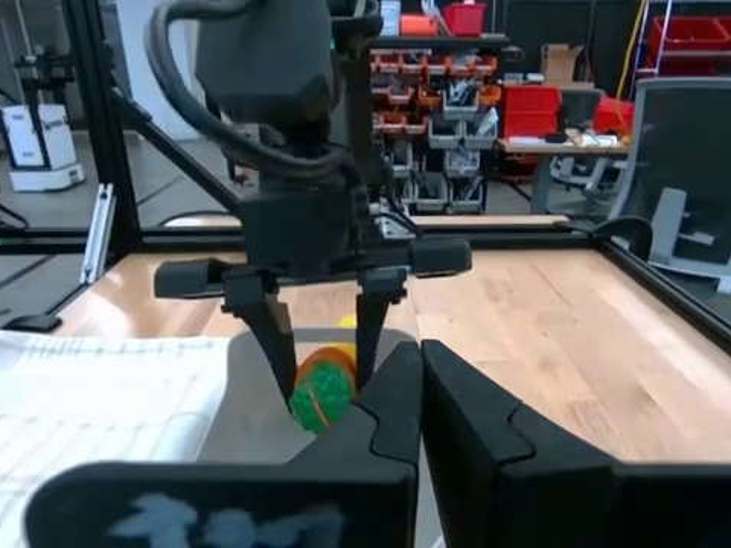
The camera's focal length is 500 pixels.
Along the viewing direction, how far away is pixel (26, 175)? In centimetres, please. That's 356.4 cm.
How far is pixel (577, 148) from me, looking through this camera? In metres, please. Roughly 2.103 m.
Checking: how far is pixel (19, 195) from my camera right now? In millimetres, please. Roughly 3587 mm from the viewpoint.
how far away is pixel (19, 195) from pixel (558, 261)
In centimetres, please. roughly 409.5 cm
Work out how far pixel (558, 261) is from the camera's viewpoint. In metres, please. Roughly 0.708 m from the viewpoint.
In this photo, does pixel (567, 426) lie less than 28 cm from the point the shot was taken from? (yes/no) no
